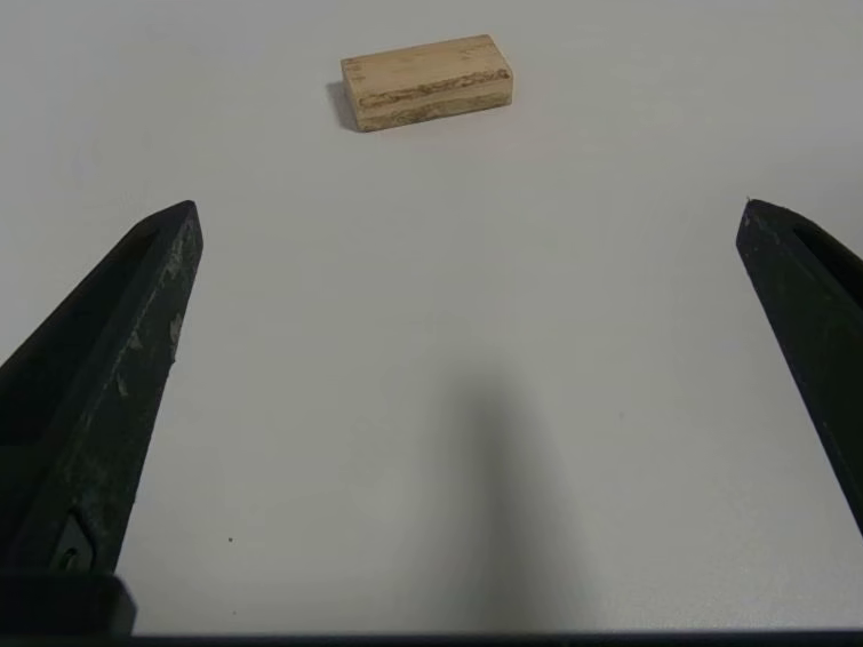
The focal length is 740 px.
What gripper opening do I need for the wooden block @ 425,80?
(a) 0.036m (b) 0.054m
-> (a)
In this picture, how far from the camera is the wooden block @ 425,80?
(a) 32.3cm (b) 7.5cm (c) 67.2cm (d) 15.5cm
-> (a)
